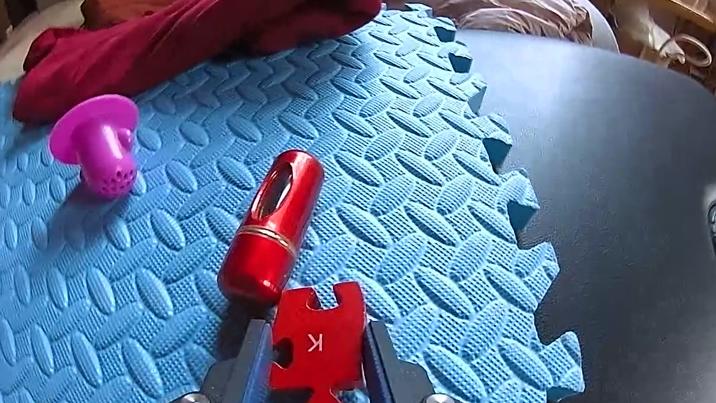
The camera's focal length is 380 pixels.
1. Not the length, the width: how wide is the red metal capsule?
about 1.0 in
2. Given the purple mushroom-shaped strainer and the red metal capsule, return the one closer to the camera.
the red metal capsule
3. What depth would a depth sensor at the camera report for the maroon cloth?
about 8.5 in
